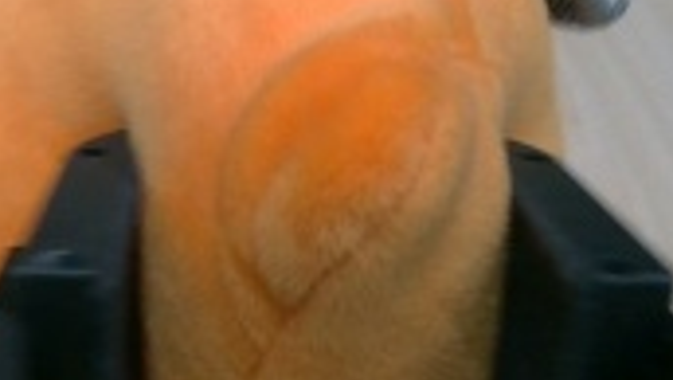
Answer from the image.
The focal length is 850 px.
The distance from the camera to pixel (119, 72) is 8 centimeters.
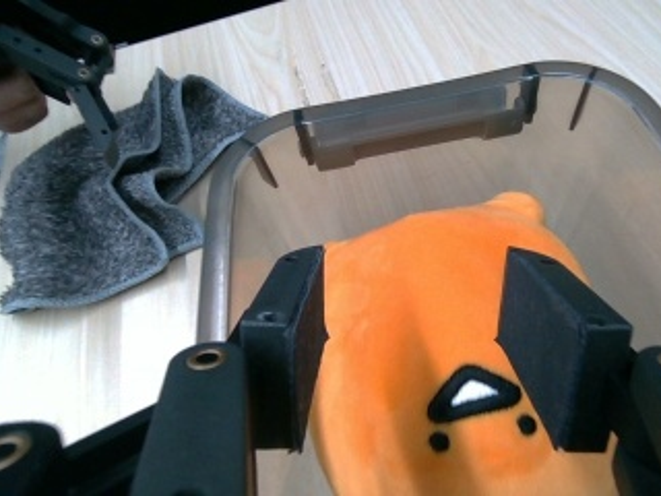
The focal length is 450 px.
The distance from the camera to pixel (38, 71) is 26 centimeters.
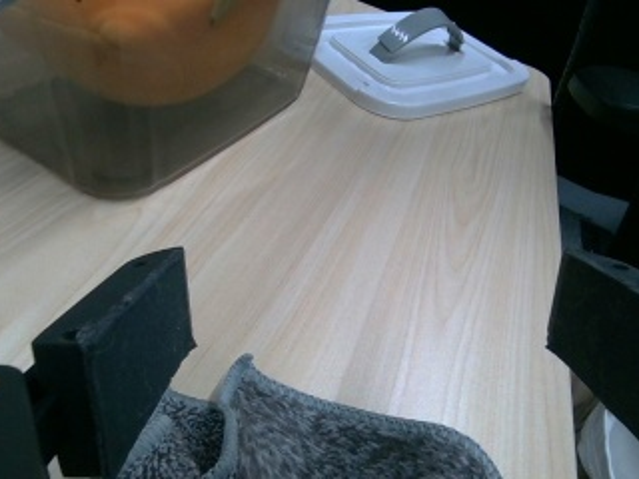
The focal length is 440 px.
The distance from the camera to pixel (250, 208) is 25 centimeters.
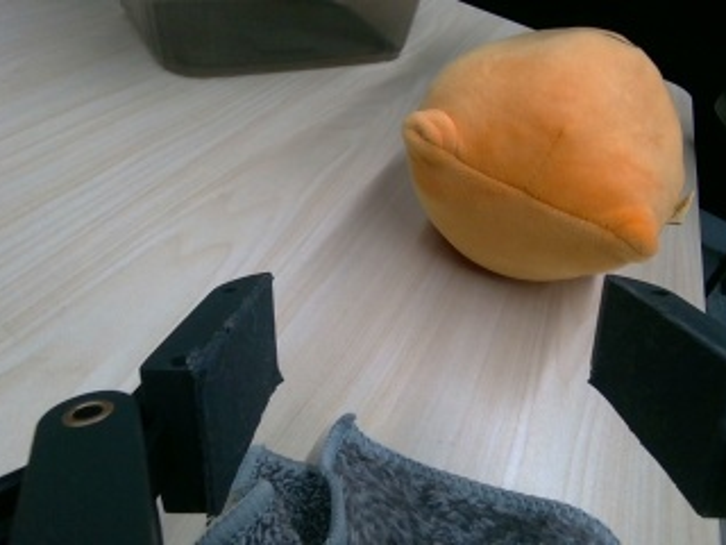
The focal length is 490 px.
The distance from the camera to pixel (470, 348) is 22 centimeters.
